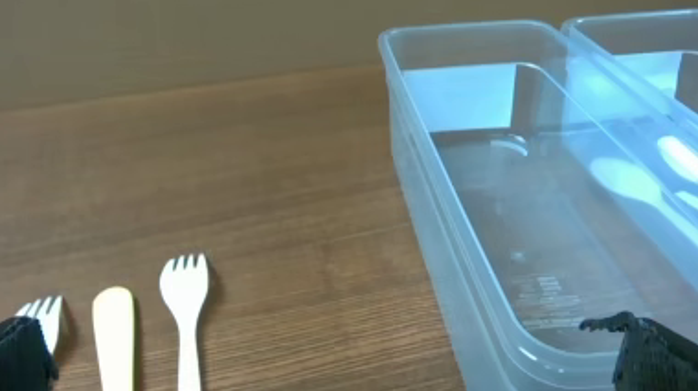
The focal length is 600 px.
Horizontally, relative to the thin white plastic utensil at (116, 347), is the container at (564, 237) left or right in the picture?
right

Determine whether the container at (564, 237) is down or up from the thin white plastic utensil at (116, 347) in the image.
up

